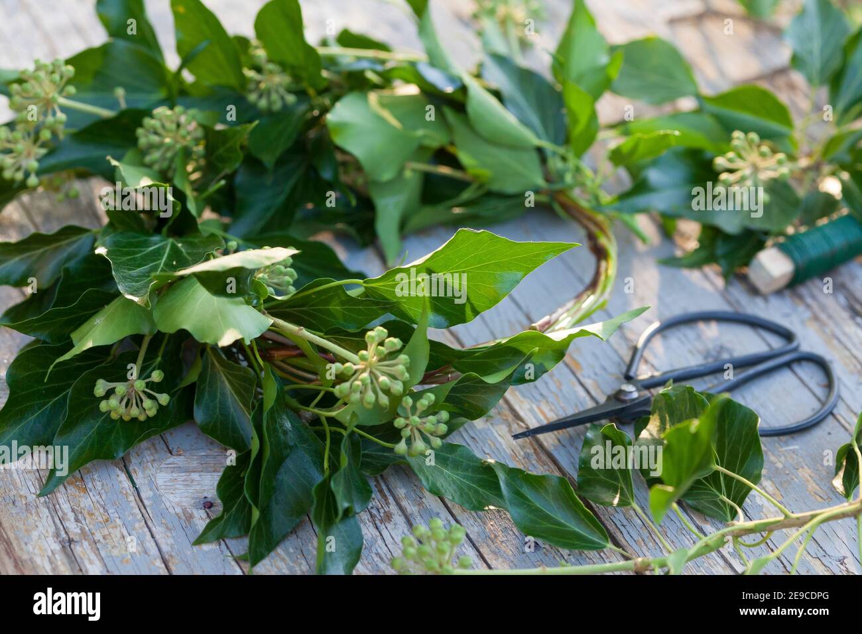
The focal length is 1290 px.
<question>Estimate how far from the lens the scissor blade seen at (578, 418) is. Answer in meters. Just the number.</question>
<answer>0.641</answer>
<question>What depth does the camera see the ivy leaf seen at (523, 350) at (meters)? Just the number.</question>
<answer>0.605</answer>
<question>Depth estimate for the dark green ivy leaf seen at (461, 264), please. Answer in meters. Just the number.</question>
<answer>0.589</answer>
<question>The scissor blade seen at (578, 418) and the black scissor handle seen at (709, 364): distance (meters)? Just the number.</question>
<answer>0.085</answer>
